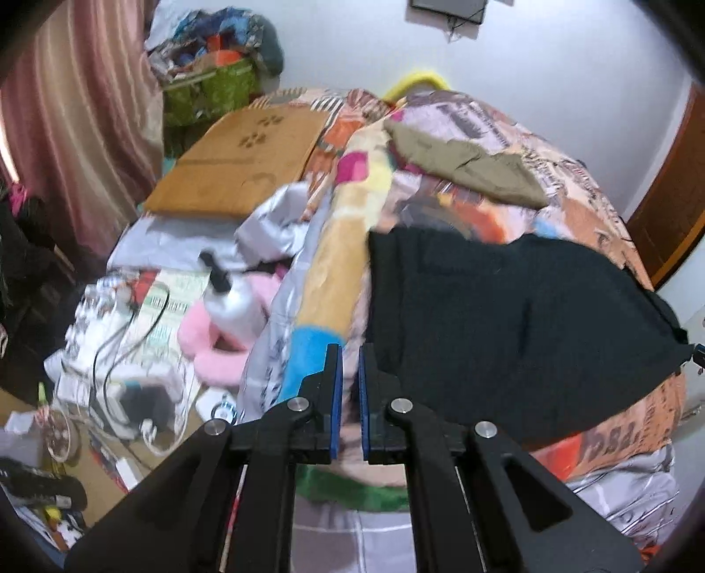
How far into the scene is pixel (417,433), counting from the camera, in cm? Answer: around 6.4 centimetres
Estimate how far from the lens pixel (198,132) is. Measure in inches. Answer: around 46.8 inches
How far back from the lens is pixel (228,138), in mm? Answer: around 575 millimetres
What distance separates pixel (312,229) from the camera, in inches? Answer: around 16.1 inches
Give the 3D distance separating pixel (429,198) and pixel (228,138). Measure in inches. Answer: around 20.9 inches
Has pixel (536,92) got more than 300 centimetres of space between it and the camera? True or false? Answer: false
